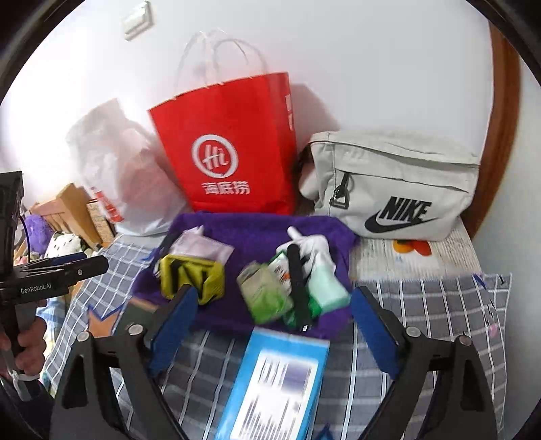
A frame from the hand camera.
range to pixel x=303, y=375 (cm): 17
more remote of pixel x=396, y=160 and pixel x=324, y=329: pixel x=396, y=160
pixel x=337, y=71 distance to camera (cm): 29
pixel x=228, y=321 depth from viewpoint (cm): 25
